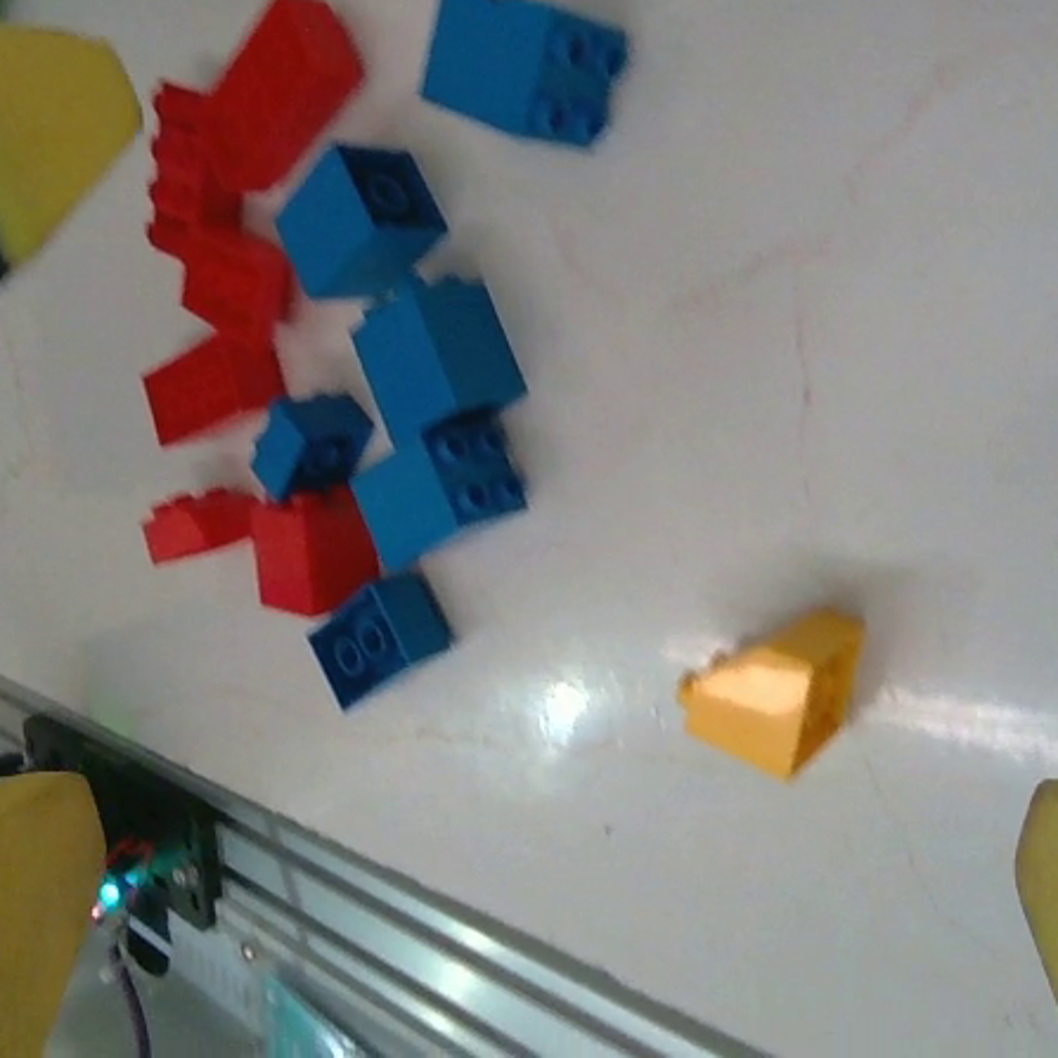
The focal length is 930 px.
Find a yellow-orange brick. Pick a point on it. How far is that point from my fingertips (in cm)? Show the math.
Where the fingertips would meet: pixel (560, 822), depth ≈ 9.4 cm
Yellow-orange brick: pixel (775, 692), depth ≈ 21.1 cm
Forward = object depth - fingertip depth = 21.1 - 9.4 = 11.7 cm
Right of the fingertips ≈ 5.1 cm
Down from the fingertips ≈ 1.2 cm
Distance = sqrt(forward^2 + right^2 + down^2) = sqrt(11.7^2 + 5.1^2 + 1.2^2) = 12.8 cm
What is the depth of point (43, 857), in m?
0.085
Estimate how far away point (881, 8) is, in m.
0.201
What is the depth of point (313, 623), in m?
0.376
